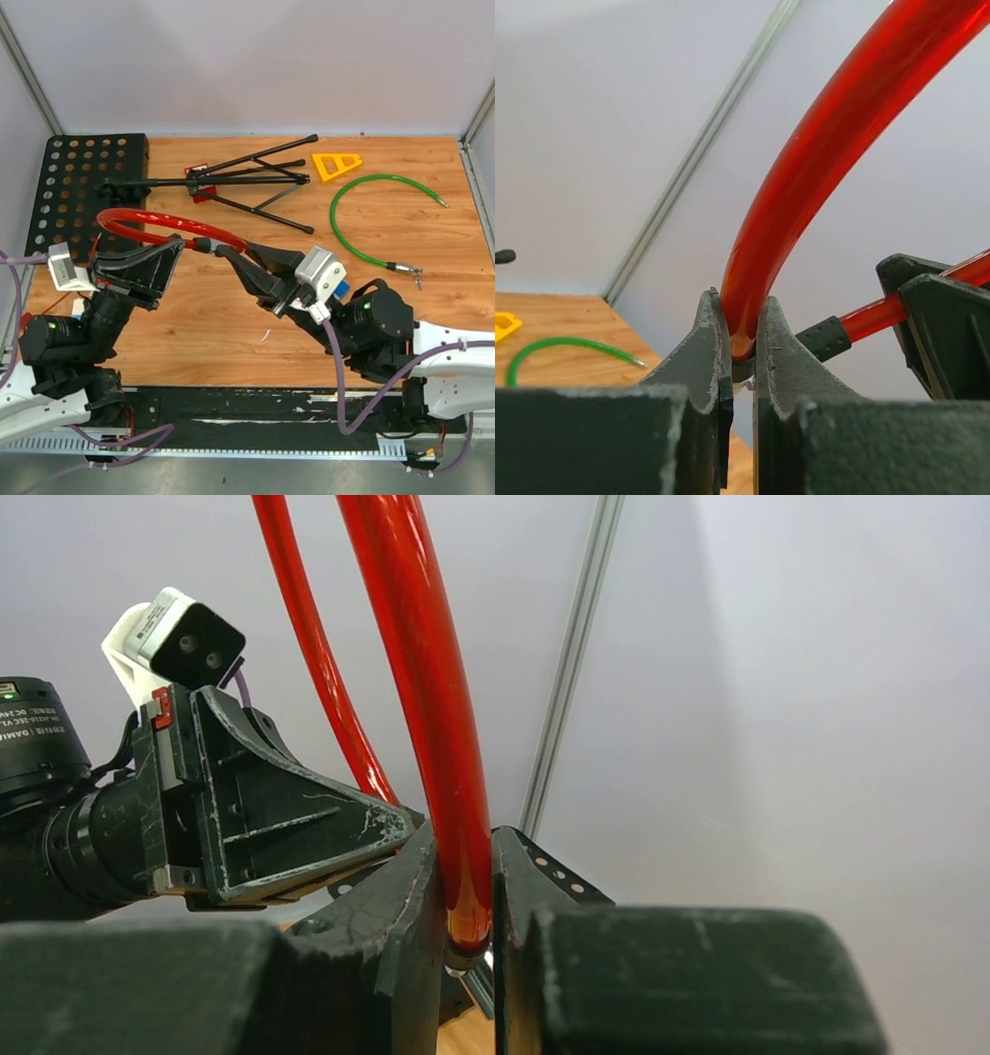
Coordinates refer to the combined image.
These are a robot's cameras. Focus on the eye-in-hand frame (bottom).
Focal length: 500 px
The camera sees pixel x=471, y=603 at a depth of 30 inches.
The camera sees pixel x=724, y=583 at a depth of 28 inches.
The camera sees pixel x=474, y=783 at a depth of 4 inches.
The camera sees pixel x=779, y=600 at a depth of 26 inches.
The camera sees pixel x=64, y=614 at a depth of 19 inches.
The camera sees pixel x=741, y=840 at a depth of 29 inches.
